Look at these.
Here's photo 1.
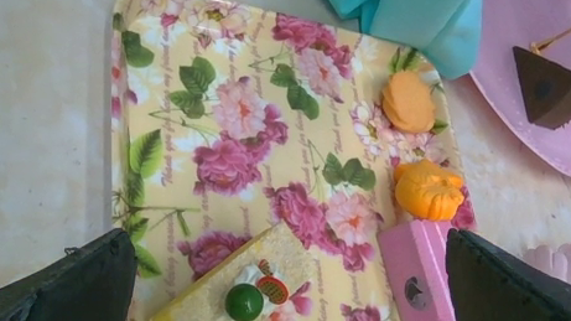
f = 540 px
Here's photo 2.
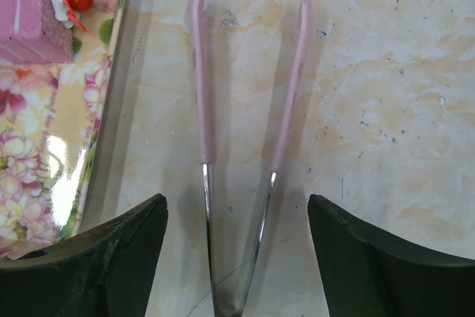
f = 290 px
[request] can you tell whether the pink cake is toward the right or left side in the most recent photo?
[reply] Left
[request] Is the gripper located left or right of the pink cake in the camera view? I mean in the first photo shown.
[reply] Left
